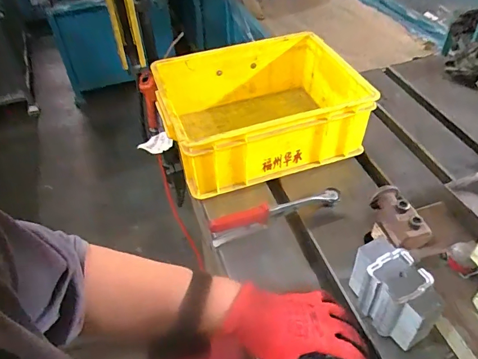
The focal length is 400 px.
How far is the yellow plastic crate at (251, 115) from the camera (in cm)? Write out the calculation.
Endpoints: (167, 134), (365, 79)
Actual span ~ 37.7 cm
Apparent span = sqrt((365 - 167)**2 + (134 - 79)**2) = 205 px
Depth = focal length * actual span / apparent span = 400 * 37.7 / 205 = 73.6 cm
